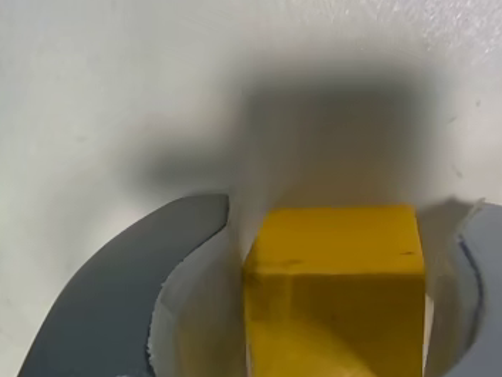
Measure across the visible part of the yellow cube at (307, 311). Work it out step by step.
Actual span ≈ 3.7 cm
Opposite edges: (245, 314), (422, 308)
Apparent span = √((422 − 245)² + (314 − 308)²) = 177 px
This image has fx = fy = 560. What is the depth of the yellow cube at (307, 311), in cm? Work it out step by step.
Depth = focal length × actual span ÷ apparent span = 560 × 3.7 ÷ 177 = 11.7 cm
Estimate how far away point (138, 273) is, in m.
0.093
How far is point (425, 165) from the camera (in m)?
0.145
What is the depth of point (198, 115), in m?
0.153
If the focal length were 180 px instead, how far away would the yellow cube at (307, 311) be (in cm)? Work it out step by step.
Depth = focal length × actual span ÷ apparent span = 180 × 3.7 ÷ 177 = 3.8 cm
